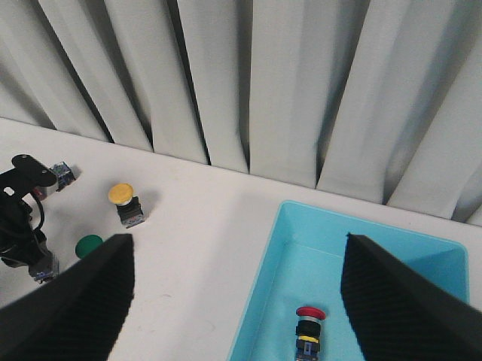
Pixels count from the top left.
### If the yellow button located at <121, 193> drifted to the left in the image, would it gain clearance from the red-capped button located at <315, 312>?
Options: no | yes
yes

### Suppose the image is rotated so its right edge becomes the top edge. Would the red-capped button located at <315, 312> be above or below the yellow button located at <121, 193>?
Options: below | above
above

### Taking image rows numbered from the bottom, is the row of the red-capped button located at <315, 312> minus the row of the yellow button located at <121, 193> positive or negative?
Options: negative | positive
negative

